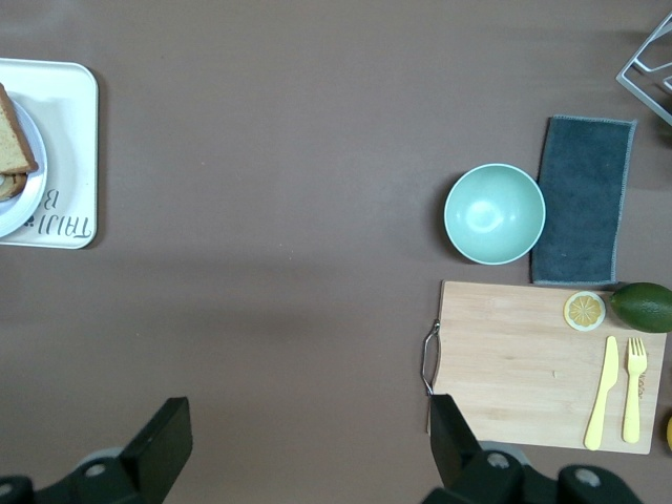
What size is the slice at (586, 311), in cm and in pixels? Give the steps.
Actual size ≈ 5.9 cm
Edge pixels: (564, 311), (605, 311)
Size in pixels = 605 − 564 = 41 px
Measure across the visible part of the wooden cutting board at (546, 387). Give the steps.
Actual size ≈ 23.5 cm
Edge pixels: (542, 444), (555, 288)
Size in pixels = √((555 − 542)² + (444 − 288)²) = 157 px
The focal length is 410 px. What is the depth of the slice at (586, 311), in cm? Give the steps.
Depth = focal length × actual size ÷ size in pixels = 410 × 5.9 ÷ 41 = 59.0 cm
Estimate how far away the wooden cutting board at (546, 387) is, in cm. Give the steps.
Depth = focal length × actual size ÷ size in pixels = 410 × 23.5 ÷ 157 = 61.4 cm
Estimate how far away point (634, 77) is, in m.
0.56
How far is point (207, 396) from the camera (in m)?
0.62
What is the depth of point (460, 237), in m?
0.57
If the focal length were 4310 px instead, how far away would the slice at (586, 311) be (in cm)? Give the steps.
Depth = focal length × actual size ÷ size in pixels = 4310 × 5.9 ÷ 41 = 620.2 cm
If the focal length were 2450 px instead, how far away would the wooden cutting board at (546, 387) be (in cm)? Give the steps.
Depth = focal length × actual size ÷ size in pixels = 2450 × 23.5 ÷ 157 = 366.7 cm
